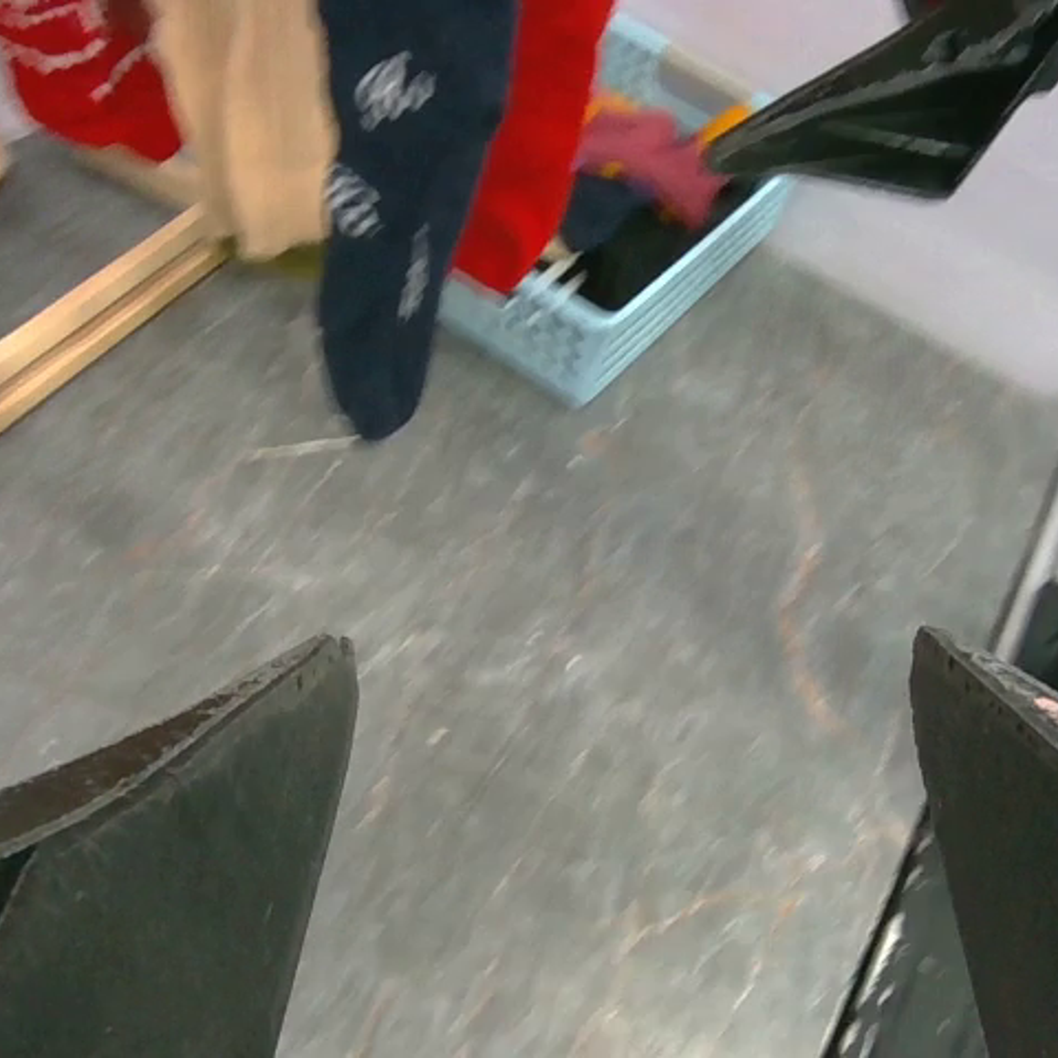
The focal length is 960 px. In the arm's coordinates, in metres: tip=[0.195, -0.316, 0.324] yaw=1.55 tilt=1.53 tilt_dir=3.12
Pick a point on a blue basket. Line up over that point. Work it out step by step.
Blue basket: at (567, 342)
Going straight down, the gripper lands at: (490, 1026)
Gap right in the picture ≈ 0.009 m
Gap up in the picture ≈ 0.352 m
Picture right, in the arm's axes = (cos(yaw), sin(yaw)) = (cos(1.55), sin(1.55)) = (0.021, 1.000)
Picture up, in the arm's axes = (-sin(yaw), cos(yaw)) = (-1.000, 0.021)
Move = gap right × picture right + gap up × picture up = 0.009 × (0.021, 1.000) + 0.352 × (-1.000, 0.021) = (-0.352, 0.016) m
Target = tip + move = (0.195, -0.316) + (-0.352, 0.016) = (-0.157, -0.300) m
Distance to move = √((-0.352)² + 0.016²) = 0.352 m
Already lined up (within 0.02 m)? 0.352 ≥ 0.02, so no
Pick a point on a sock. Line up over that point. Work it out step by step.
Sock: at (417, 49)
Going straight down, the gripper lands at: (490, 1026)
Gap right in the picture ≈ -0.058 m
Gap up in the picture ≈ 0.186 m
Picture right, in the arm's axes = (cos(yaw), sin(yaw)) = (cos(1.55), sin(1.55)) = (0.021, 1.000)
Picture up, in the arm's axes = (-sin(yaw), cos(yaw)) = (-1.000, 0.021)
Move = gap right × picture right + gap up × picture up = -0.058 × (0.021, 1.000) + 0.186 × (-1.000, 0.021) = (-0.187, -0.054) m
Target = tip + move = (0.195, -0.316) + (-0.187, -0.054) = (0.008, -0.370) m
Distance to move = √((-0.187)² + (-0.054)²) = 0.195 m
Already lined up (within 0.02 m)? 0.195 ≥ 0.02, so no
